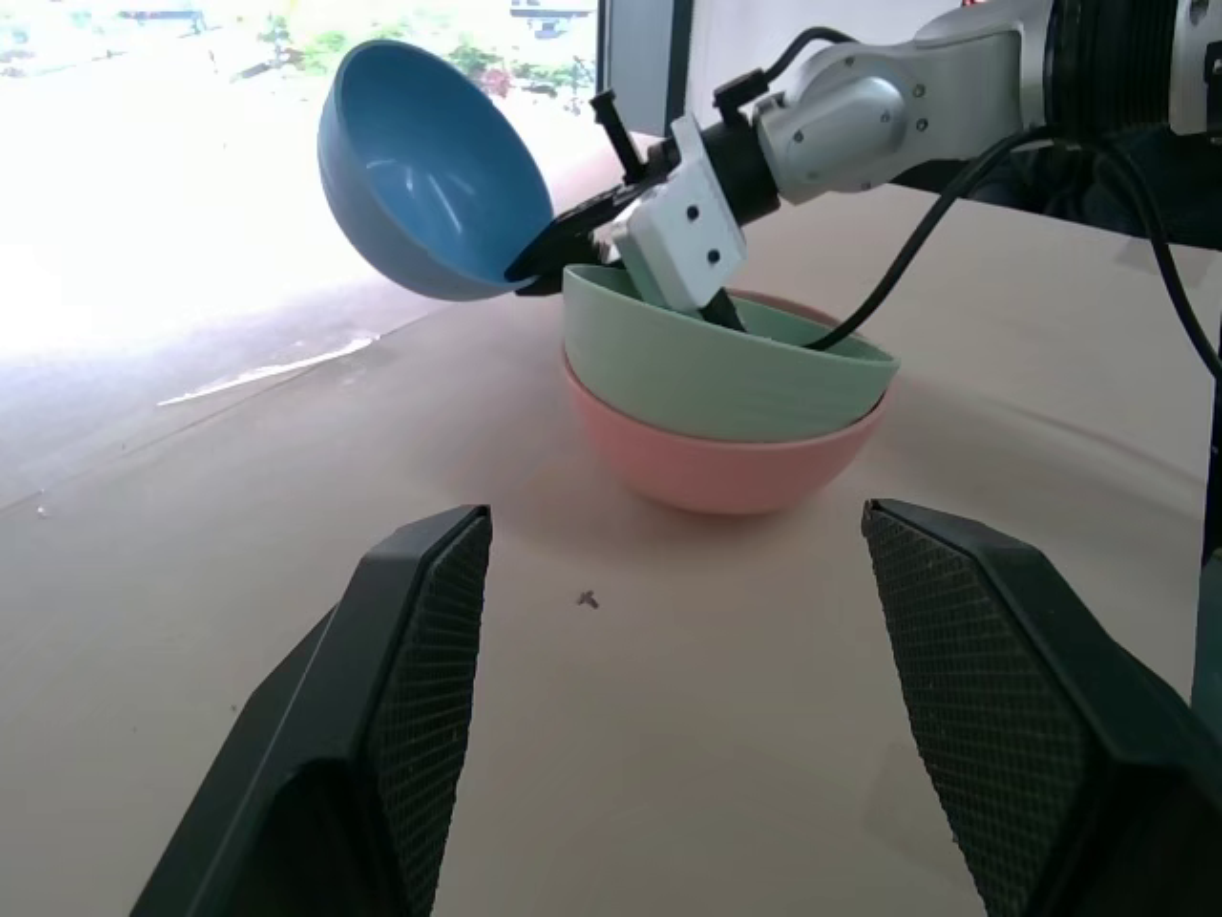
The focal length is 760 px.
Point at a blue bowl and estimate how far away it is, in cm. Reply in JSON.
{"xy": [434, 190], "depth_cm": 37.8}
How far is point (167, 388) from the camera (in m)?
0.36
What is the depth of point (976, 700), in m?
0.07
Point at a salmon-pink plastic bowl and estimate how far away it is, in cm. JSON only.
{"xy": [701, 476], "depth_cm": 26.9}
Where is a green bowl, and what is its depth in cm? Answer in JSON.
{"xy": [680, 373], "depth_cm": 24.7}
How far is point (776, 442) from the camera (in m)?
0.26
